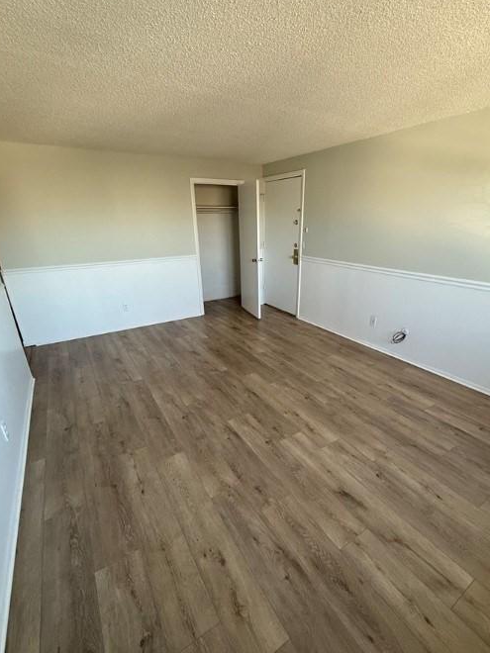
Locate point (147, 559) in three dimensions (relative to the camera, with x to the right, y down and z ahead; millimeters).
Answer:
(-452, 1090, 1340)

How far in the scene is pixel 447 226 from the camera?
98.9 inches

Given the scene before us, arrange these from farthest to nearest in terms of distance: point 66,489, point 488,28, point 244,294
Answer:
point 244,294
point 66,489
point 488,28

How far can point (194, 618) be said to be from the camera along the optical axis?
112cm

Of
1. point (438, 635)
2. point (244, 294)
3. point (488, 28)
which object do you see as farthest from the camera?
point (244, 294)

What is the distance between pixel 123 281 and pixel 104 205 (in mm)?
947

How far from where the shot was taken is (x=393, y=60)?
1542mm

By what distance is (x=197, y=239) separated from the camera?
441 centimetres

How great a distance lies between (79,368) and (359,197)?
3.57m

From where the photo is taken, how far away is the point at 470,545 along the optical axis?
1309 millimetres

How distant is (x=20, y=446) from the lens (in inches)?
76.7

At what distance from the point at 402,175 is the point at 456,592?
315cm

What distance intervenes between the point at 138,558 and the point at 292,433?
3.82 feet

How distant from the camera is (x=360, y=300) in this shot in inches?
135

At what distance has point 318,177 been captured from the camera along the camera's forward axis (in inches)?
145

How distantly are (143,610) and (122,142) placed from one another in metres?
3.87

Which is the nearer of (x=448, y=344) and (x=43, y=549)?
(x=43, y=549)

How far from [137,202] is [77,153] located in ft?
2.46

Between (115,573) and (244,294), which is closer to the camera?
(115,573)

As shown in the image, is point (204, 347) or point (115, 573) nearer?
point (115, 573)

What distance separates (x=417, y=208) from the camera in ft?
8.90

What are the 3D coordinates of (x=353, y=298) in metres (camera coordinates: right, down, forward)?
(1.36, -0.34, 3.52)

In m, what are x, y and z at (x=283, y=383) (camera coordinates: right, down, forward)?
(0.38, 0.55, 2.74)
